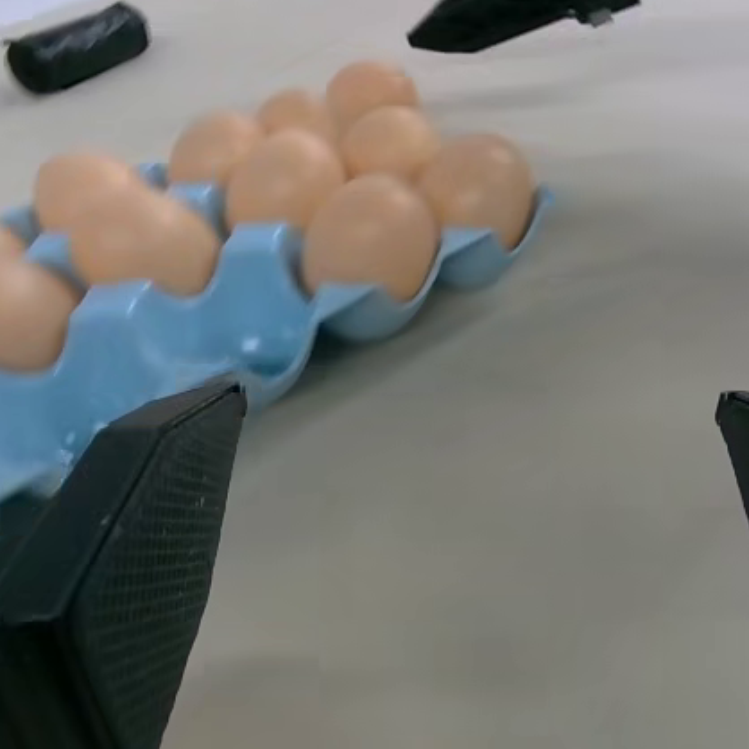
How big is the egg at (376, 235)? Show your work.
True size ≈ 4.2 cm
Edges: (306, 230), (438, 241)
Size in the image = √((438 - 306)² + (241 - 230)²) = 132 px
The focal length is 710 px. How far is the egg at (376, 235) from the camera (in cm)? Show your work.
Depth = focal length × true size / size in the image = 710 × 4.2 / 132 = 22.6 cm
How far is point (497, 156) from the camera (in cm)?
24.3
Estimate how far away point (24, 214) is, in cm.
24.7
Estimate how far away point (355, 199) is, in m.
0.215
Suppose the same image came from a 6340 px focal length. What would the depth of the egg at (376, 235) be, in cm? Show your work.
Depth = focal length × true size / size in the image = 6340 × 4.2 / 132 = 201.7 cm
